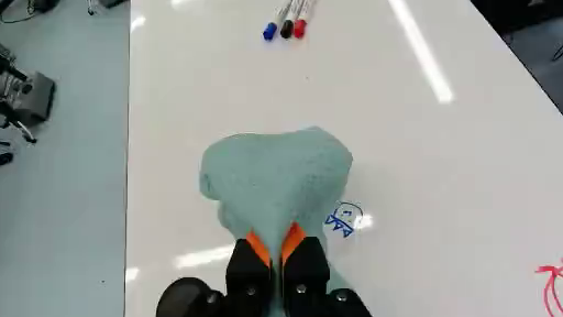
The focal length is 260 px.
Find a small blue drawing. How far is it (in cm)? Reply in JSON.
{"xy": [345, 217], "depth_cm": 32.7}
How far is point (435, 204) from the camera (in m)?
0.30
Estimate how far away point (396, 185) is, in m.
0.32
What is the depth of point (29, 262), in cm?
149.5
